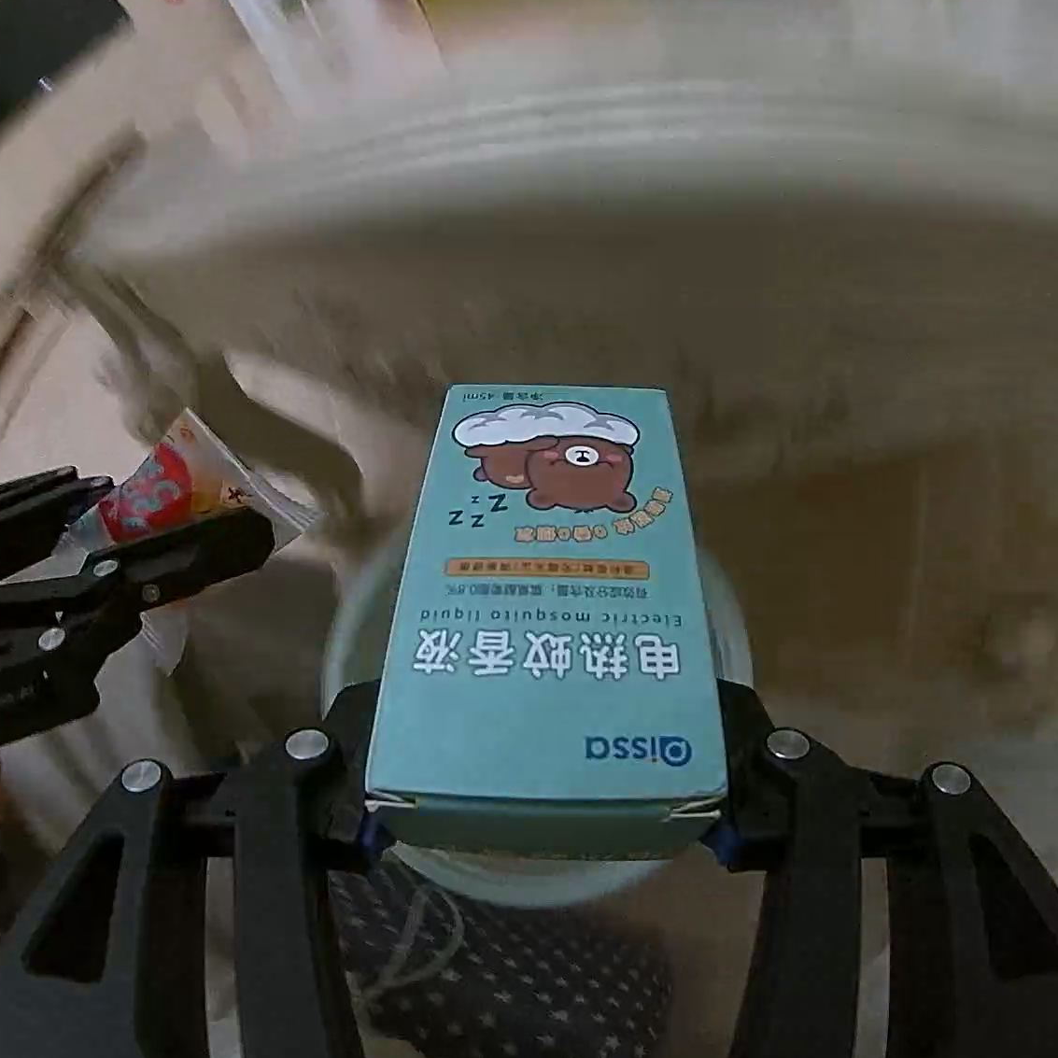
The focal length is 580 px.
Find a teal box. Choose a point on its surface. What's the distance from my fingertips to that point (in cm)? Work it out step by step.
Where the fingertips would meet: at (553, 648), depth ≈ 12.9 cm
Teal box: at (546, 698), depth ≈ 8.1 cm
Ahead = object depth - fingertip depth = 8.1 - 12.9 = -4.8 cm
Right of the fingertips ≈ -0.1 cm
Down from the fingertips ≈ -0.6 cm
Distance = √(ahead² + right² + down²) = √((-4.8)² + (-0.1)² + (-0.6)²) = 4.8 cm
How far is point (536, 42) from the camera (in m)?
0.135
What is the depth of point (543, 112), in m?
0.109
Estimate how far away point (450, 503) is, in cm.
10.8
